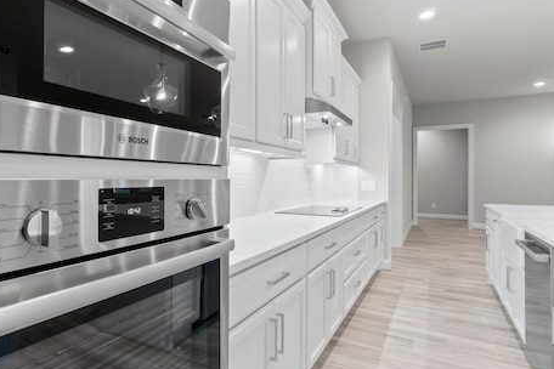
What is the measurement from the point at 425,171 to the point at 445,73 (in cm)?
420

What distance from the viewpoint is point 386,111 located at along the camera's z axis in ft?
15.0

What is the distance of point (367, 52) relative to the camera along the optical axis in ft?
15.4

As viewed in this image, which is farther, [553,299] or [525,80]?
[525,80]

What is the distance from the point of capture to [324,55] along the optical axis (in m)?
2.89

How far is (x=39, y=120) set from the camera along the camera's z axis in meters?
0.49

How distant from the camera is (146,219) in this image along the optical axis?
699 mm

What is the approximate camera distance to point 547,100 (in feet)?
26.5

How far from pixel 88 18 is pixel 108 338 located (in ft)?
1.85

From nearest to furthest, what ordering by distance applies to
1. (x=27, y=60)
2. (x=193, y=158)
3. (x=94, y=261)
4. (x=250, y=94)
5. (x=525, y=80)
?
(x=27, y=60) → (x=94, y=261) → (x=193, y=158) → (x=250, y=94) → (x=525, y=80)

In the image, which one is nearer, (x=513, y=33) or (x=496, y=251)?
(x=496, y=251)

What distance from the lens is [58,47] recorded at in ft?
1.74

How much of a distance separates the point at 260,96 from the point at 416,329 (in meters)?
2.14

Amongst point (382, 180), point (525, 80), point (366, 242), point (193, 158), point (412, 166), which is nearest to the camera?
point (193, 158)

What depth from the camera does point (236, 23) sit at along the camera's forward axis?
163 cm

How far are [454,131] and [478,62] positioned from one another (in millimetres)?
4214

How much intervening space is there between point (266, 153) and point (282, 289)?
2.93 feet

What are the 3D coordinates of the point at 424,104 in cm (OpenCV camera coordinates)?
(340, -188, 892)

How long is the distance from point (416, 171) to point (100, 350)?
8659 mm

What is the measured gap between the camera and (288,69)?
223 centimetres

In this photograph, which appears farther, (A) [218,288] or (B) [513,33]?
(B) [513,33]

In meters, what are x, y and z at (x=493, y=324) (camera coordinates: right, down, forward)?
(1.64, 1.08, 3.02)

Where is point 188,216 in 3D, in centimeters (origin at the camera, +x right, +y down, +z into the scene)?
(-21, 7, 82)
